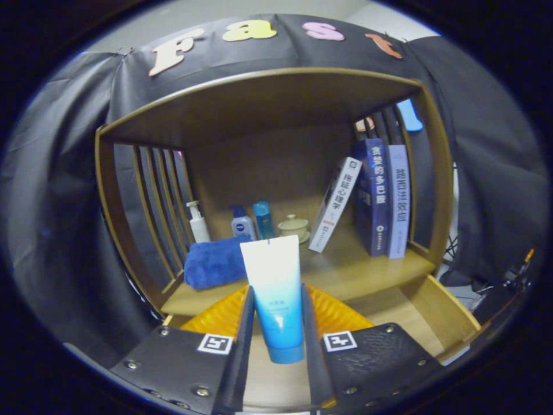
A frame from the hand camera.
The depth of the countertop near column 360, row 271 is 0.314m.
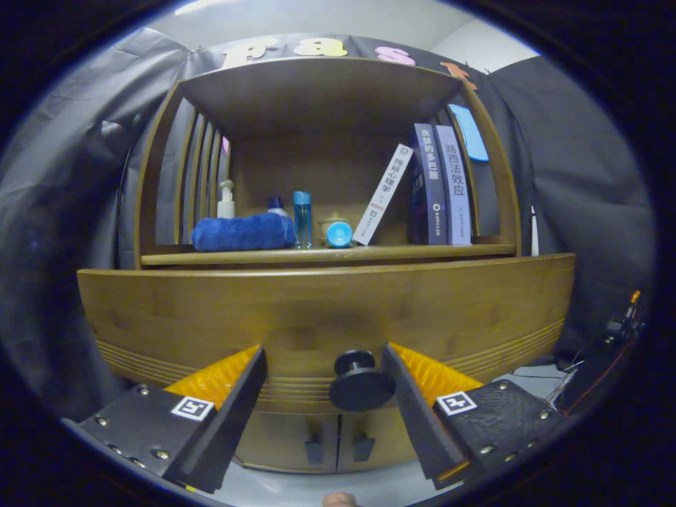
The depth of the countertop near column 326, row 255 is 0.251m.
